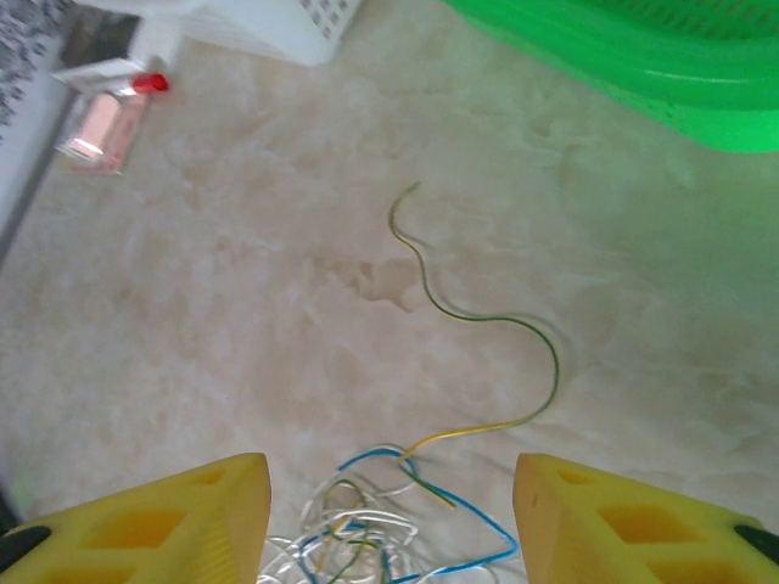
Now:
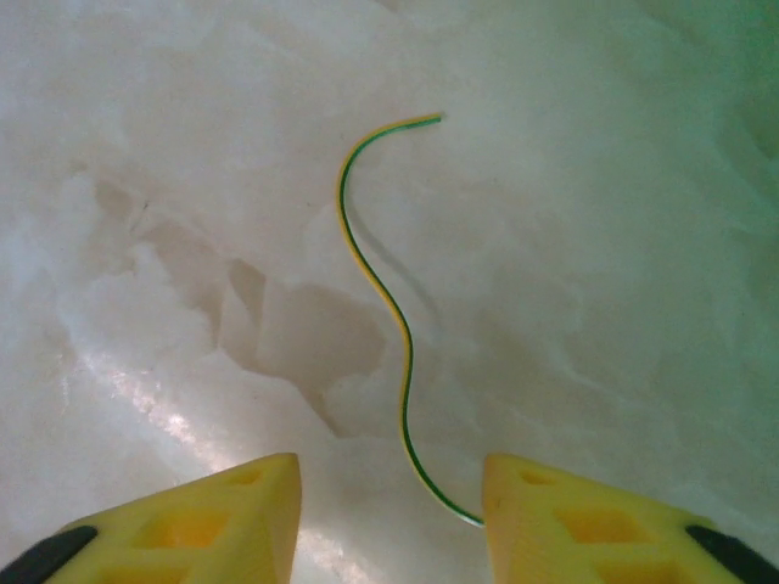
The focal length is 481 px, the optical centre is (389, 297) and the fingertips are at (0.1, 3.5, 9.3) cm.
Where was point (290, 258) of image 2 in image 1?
[377, 253]
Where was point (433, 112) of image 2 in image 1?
[414, 182]
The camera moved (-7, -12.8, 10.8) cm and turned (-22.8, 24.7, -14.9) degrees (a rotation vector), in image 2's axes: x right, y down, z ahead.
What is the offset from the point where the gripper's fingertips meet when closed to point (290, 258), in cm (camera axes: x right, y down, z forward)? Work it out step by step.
In image 1: (377, 253)
Lens distortion: small
Corrected for the turn = (377, 253) rotated by (22.8, -24.7, 14.9) degrees = (180, -13)
Parallax in y = -13 − 258 = -271 px
Pixels from centre = -13 − 297 = -310 px
Depth = (focal length × move down − pixels from centre × move ahead) / parallax = (481 × (-12.8) − (-310) × 10.8) / (-271) = (-6156.8 − (-3348)) / (-271) = -2808.8 / (-271) = 10.4 cm
Right of the camera = (x − centre x) × depth / focal length = (290 − 389) × 10.4 / 481 = -2.1 cm
Down from the camera = (y − centre y) × depth / focal length = (258 − 297) × 10.4 / 481 = -0.8 cm
Offset = (right, down, depth) − fingertips = (-2.1, -0.8, 10.4) − (0.1, 3.5, 9.3) = (-2.2, -4.3, 1.1) cm
Between the fingers? no
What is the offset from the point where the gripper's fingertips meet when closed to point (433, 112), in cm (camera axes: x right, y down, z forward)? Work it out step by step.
In image 1: (414, 182)
Lens distortion: small
Corrected for the turn = (414, 182) rotated by (22.8, -24.7, 14.9) degrees = (248, -91)
Parallax in y = -91 − 112 = -203 px
Pixels from centre = -91 − 297 = -388 px
Depth = (focal length × move down − pixels from centre × move ahead) / parallax = (481 × (-12.8) − (-388) × 10.8) / (-203) = (-6156.8 − (-4190.4)) / (-203) = -1966.4 / (-203) = 9.7 cm
Right of the camera = (x − centre x) × depth / focal length = (433 − 389) × 9.7 / 481 = 0.9 cm
Down from the camera = (y − centre y) × depth / focal length = (112 − 297) × 9.7 / 481 = -3.7 cm
Offset = (right, down, depth) − fingertips = (0.9, -3.7, 9.7) − (0.1, 3.5, 9.3) = (0.8, -7.2, 0.4) cm
Between the fingers? no
